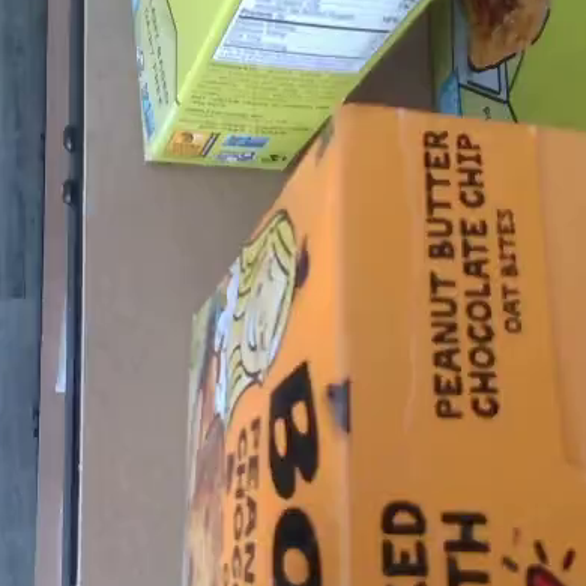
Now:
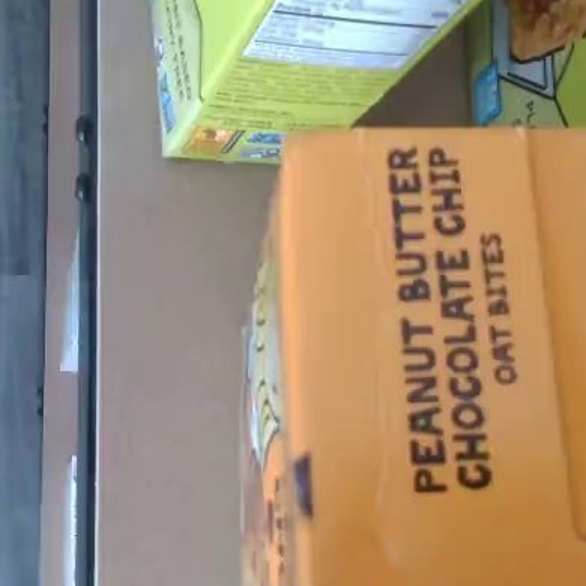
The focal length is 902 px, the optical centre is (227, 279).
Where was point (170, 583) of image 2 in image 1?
[151, 558]
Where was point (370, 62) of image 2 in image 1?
[331, 65]
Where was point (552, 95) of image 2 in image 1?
[505, 100]
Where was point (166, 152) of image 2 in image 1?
[147, 156]
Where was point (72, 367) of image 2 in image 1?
[68, 387]
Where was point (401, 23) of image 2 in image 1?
[357, 27]
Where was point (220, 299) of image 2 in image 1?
[198, 293]
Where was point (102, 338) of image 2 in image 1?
[87, 329]
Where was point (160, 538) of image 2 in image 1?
[141, 516]
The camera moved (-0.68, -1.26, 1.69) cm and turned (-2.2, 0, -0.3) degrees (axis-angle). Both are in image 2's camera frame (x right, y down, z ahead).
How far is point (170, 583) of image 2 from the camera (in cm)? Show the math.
In image 1: (151, 558)
Lens distortion: small
With the camera's turn undone = (151, 558) rotated by (2.2, 0, 0.3) degrees = (150, 520)
Disparity in y = 520 - 583 = -63 px
Pixels from centre = 520 - 279 = 241 px
Depth = (focal length * move down - pixels from centre * move ahead) / disparity = (902 * (-1.26) - 241 * 1.69) / (-63) = (-1136.52 - 407.29) / (-63) = -1543.81 / (-63) = 24.5 cm
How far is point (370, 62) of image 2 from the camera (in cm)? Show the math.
In image 1: (331, 65)
Lens distortion: small
With the camera's turn undone = (331, 65) rotated by (2.2, 0, 0.3) degrees = (333, 29)
Disparity in x = 333 - 370 = -37 px
Pixels from centre = 333 - 227 = 106 px
Depth = (focal length * move right - pixels from centre * move ahead) / disparity = (902 * (-0.68) - 106 * 1.69) / (-37) = (-613.36 - 179.14) / (-37) = -792.5 / (-37) = 21.4 cm
